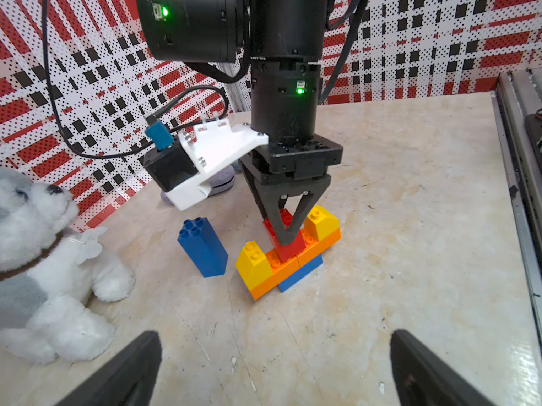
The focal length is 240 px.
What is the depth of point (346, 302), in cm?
26.3
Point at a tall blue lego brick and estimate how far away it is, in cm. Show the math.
Location: (199, 240)
Endpoints: (186, 220), (219, 275)
Size in pixels = √((219 - 186)² + (275 - 220)²) = 64 px
Physical size ≈ 8.6 cm
Distance from the camera = focal length × physical size / size in pixels = 240 × 8.6 / 64 = 32.2 cm
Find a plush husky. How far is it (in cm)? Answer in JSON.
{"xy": [2, 240], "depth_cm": 23.2}
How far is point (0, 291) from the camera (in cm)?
25.2
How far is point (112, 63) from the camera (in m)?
0.56
